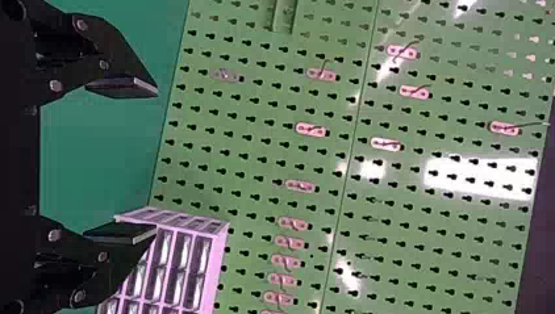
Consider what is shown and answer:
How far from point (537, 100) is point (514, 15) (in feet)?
0.765

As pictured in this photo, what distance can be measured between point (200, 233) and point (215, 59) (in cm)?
44.8

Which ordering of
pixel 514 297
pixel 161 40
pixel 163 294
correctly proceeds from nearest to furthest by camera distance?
pixel 163 294, pixel 161 40, pixel 514 297

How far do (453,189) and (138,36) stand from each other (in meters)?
0.822

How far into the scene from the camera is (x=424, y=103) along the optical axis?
2.442 feet

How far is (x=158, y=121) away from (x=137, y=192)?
0.181m

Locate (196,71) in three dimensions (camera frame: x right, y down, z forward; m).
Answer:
(-0.214, -0.226, 0.751)

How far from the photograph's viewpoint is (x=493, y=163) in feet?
2.469

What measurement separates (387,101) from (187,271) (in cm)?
63.0

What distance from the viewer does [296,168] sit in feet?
2.430

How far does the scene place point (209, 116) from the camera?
74.7 centimetres

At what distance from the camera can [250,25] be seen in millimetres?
776

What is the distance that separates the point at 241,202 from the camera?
0.741 meters

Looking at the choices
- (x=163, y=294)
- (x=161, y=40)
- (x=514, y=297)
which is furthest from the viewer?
(x=514, y=297)

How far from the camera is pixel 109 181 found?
55.2 centimetres

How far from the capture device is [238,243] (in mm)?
738

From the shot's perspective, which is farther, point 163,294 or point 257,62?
point 257,62

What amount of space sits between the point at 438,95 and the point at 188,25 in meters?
0.686

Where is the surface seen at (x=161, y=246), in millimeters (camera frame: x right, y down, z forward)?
(-244, 188, 591)

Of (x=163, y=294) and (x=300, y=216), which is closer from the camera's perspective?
(x=163, y=294)

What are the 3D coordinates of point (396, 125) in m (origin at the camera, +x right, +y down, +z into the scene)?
(0.312, -0.082, 0.744)

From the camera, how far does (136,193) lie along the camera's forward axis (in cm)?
66.8
